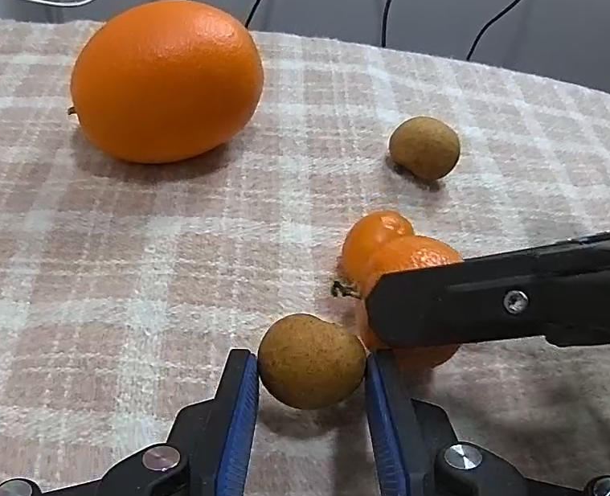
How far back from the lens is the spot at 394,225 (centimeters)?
16.4 centimeters
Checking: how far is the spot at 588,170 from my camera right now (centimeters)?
25.0 centimeters
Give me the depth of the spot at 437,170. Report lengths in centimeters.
20.5 centimeters
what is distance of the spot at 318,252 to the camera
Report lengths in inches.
7.1 inches
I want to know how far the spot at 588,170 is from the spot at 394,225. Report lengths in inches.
6.4 inches
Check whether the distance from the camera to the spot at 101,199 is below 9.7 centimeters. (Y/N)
N
